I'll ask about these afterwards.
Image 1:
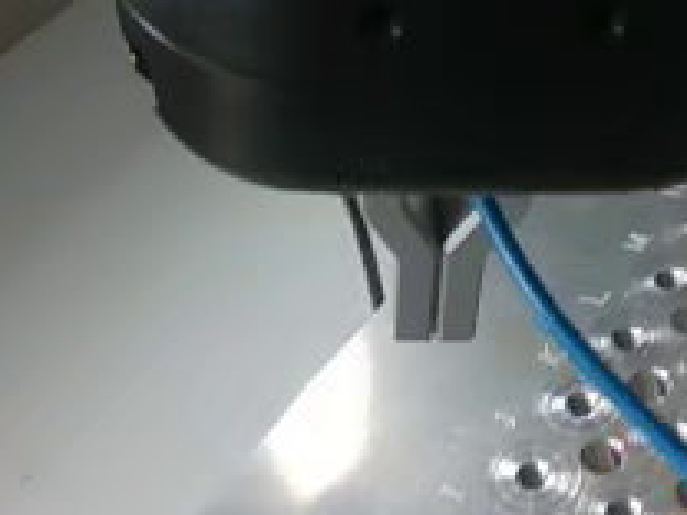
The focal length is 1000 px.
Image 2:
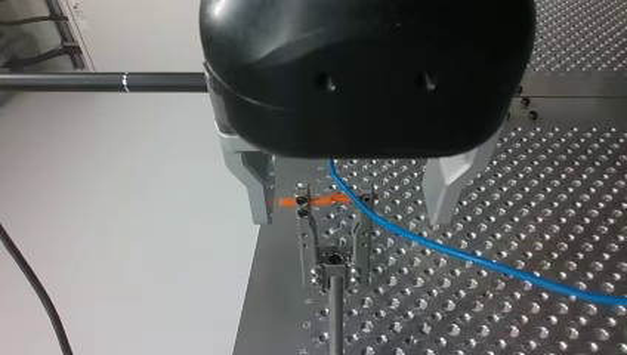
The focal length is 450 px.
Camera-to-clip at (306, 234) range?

0.19 m

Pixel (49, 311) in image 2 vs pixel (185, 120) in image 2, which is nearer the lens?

Pixel (49, 311) in image 2

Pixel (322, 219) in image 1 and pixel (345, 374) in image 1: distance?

1.27 m

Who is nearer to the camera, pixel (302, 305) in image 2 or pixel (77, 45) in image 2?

Pixel (302, 305) in image 2

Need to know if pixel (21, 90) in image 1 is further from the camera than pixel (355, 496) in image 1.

Yes

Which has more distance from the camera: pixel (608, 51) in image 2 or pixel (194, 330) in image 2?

Pixel (194, 330) in image 2

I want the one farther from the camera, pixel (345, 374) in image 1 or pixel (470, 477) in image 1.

Pixel (345, 374) in image 1

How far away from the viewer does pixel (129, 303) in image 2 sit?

1.20 m

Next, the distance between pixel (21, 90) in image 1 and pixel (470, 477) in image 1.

2.15 m

